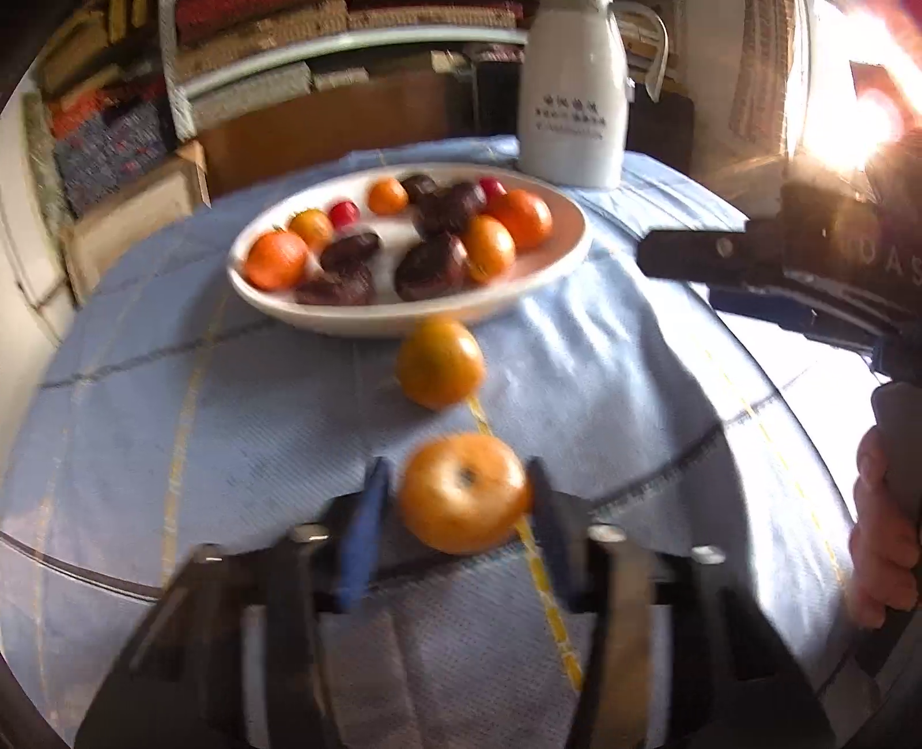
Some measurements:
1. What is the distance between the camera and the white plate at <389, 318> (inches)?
5.8
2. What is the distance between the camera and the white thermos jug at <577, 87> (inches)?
10.8
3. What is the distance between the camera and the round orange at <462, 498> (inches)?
4.0
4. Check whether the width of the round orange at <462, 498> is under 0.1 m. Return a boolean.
true
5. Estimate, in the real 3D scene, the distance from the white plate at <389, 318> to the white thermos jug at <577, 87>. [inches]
14.3
